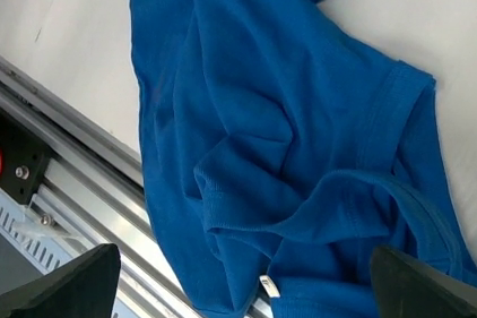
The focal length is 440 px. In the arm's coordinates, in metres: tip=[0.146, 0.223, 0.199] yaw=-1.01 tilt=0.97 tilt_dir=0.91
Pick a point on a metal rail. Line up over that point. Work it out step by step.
Metal rail: pixel (85, 192)
Spot straight below the gripper: (354, 229)
Error right in the image ≈ -0.266 m
Error up in the image ≈ 0.029 m
Image right, in the arm's axes = (cos(yaw), sin(yaw)) = (cos(-1.01), sin(-1.01)) = (0.532, -0.847)
Image up, in the arm's axes = (-sin(yaw), cos(yaw)) = (0.847, 0.532)
Move = error right * image right + error up * image up = -0.266 * (0.532, -0.847) + 0.029 * (0.847, 0.532) = (-0.117, 0.241) m
Target = tip + move = (0.146, 0.223) + (-0.117, 0.241) = (0.029, 0.464) m
Length of the move = sqrt((-0.117)^2 + 0.241^2) = 0.268 m
Already lined up (within 0.02 m)? 0.268 >= 0.02, so no
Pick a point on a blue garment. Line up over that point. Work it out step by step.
Blue garment: pixel (278, 136)
Spot straight below the gripper: (354, 229)
Error right in the image ≈ -0.056 m
Error up in the image ≈ 0.066 m
Image right, in the arm's axes = (cos(yaw), sin(yaw)) = (cos(-1.01), sin(-1.01)) = (0.532, -0.847)
Image up, in the arm's axes = (-sin(yaw), cos(yaw)) = (0.847, 0.532)
Move = error right * image right + error up * image up = -0.056 * (0.532, -0.847) + 0.066 * (0.847, 0.532) = (0.026, 0.083) m
Target = tip + move = (0.146, 0.223) + (0.026, 0.083) = (0.172, 0.306) m
Length of the move = sqrt(0.026^2 + 0.083^2) = 0.087 m
Already lined up (within 0.02 m)? 0.087 >= 0.02, so no
